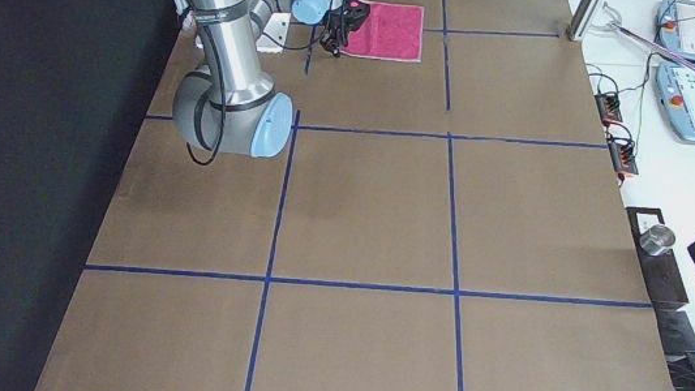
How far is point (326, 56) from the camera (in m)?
1.40
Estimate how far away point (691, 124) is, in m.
1.35
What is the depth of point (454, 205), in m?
1.13
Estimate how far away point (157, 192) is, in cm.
114.6
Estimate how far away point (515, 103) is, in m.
1.30
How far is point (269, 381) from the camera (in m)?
0.91
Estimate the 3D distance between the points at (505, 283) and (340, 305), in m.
0.35
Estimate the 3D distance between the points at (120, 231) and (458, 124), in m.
0.85
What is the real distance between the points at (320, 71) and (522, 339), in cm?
84.5
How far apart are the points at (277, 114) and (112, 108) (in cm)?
68.6
